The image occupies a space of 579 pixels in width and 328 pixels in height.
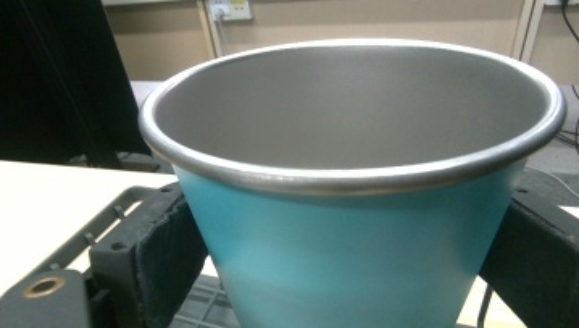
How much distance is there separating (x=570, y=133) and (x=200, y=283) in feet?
6.326

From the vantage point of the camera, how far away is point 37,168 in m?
0.446

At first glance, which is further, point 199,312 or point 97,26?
point 97,26

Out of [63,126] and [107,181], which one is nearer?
[107,181]

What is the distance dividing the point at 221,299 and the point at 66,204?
26.2 centimetres

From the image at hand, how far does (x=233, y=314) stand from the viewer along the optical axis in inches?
7.55

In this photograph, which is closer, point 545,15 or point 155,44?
point 545,15

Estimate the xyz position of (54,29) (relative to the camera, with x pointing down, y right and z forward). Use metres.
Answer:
(-0.438, -0.768, 1.187)

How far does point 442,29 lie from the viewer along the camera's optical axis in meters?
1.215

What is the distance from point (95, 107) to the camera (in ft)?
4.391

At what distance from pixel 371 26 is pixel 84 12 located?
95.6 cm

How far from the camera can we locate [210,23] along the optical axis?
4.669 ft

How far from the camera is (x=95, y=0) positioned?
112.9cm

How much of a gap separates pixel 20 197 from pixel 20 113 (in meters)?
1.049

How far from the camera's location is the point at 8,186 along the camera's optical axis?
41.8cm

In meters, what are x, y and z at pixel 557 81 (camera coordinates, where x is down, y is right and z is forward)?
(-0.296, 0.960, 1.211)

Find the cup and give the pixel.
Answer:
(344, 262)

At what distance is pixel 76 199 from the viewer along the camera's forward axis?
14.83 inches
